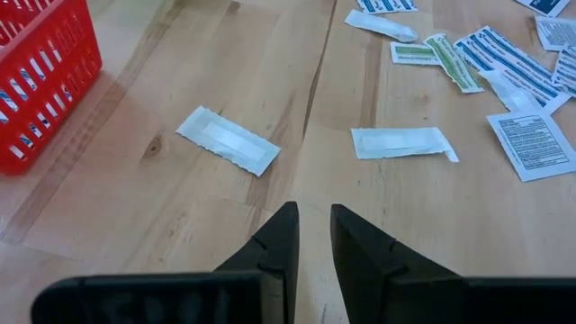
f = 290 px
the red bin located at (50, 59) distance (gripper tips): 6 inches
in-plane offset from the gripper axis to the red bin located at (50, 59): 5 inches to the left, then 2 inches up
